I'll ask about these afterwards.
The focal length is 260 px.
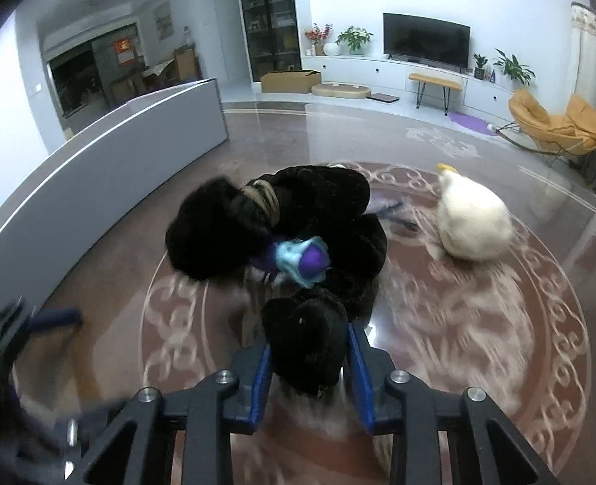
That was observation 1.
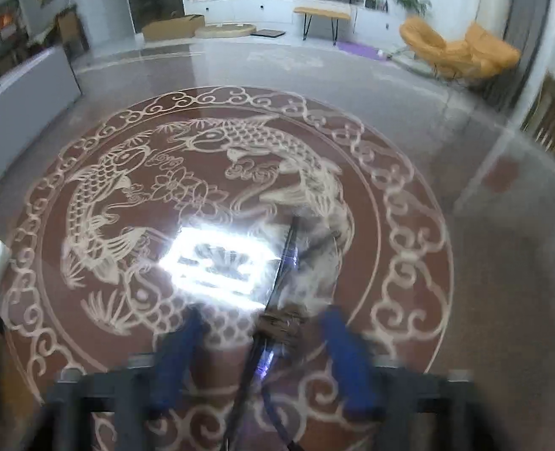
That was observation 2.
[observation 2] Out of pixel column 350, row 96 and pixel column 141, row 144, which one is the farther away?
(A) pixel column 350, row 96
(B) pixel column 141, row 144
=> (A)
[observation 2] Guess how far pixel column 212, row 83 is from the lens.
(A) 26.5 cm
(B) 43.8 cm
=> (A)
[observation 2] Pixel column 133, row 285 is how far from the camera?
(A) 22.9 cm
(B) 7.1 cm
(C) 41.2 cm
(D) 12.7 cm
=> (D)
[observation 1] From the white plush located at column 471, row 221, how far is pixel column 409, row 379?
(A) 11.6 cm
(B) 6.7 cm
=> (A)
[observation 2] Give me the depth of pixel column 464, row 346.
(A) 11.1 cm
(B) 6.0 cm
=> (A)
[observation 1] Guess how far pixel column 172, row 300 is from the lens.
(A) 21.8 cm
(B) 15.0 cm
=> (B)
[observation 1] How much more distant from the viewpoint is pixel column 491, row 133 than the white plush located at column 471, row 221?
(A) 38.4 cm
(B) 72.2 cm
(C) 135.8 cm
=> (C)
